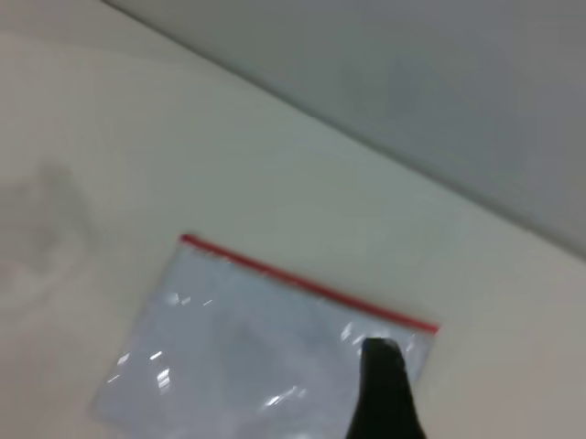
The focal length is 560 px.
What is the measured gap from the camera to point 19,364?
2.144 ft

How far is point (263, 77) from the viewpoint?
28.81 inches

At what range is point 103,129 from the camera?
30.25 inches

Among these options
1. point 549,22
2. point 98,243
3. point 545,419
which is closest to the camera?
point 549,22

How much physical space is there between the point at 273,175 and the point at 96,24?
37.6 cm

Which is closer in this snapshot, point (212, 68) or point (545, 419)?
point (545, 419)

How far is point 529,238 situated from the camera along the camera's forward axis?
25.66 inches

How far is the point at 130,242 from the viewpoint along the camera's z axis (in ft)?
2.299

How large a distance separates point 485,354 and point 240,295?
27.9cm

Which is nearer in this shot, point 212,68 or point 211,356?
point 211,356

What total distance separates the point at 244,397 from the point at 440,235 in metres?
0.293

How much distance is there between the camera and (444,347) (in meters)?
0.610

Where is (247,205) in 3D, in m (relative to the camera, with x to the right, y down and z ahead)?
(-0.051, -0.024, 0.705)

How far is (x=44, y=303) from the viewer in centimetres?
68.1

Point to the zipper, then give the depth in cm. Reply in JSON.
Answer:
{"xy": [302, 283], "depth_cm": 65.5}

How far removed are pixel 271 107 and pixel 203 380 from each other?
36.7 centimetres

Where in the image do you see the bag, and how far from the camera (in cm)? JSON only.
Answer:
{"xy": [247, 338], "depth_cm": 63.5}

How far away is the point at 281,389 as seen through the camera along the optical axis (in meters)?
0.609

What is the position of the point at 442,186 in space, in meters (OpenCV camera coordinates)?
(0.191, -0.047, 0.690)
